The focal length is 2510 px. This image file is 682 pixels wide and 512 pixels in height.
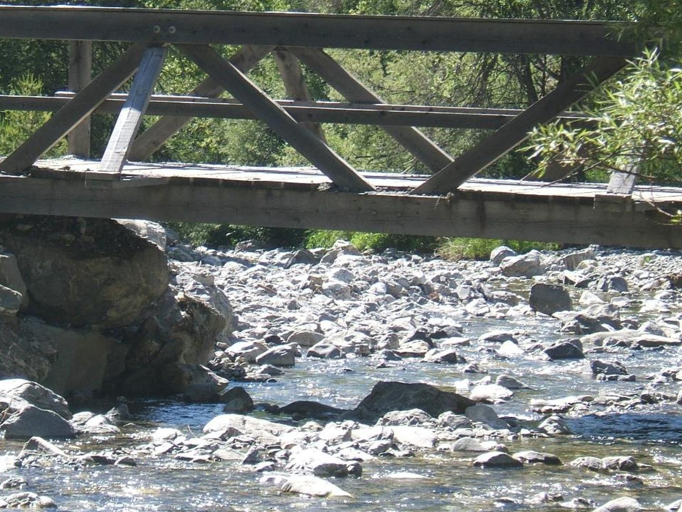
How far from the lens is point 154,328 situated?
23331 mm

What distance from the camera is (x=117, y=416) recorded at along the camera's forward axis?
1994 cm

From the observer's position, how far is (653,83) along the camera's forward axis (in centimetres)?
1060

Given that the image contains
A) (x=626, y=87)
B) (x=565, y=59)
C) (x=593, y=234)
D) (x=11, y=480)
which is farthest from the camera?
(x=565, y=59)

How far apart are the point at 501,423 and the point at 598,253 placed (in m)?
32.0

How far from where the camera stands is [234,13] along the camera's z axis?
20020 mm

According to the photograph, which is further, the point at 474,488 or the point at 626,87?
the point at 474,488

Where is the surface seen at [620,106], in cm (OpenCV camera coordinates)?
(118, -63, 1063)

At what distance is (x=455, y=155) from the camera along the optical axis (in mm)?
54930

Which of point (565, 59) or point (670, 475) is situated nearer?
point (670, 475)

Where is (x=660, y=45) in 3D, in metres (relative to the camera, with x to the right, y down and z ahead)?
(1.62, -1.07, 12.75)

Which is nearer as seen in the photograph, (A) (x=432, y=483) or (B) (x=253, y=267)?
(A) (x=432, y=483)

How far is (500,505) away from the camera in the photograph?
14902mm

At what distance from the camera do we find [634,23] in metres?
13.1

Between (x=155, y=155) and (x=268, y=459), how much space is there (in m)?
43.3

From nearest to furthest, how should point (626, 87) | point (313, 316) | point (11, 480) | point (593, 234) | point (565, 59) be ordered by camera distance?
point (626, 87), point (11, 480), point (593, 234), point (313, 316), point (565, 59)

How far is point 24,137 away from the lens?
4083 centimetres

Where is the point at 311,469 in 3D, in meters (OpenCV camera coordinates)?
(-0.19, 1.38, 16.25)

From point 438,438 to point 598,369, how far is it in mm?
7610

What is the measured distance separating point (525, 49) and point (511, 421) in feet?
10.1

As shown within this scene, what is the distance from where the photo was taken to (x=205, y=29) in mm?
20363

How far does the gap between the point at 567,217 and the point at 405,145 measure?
7.74 feet

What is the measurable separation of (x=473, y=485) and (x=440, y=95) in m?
38.3
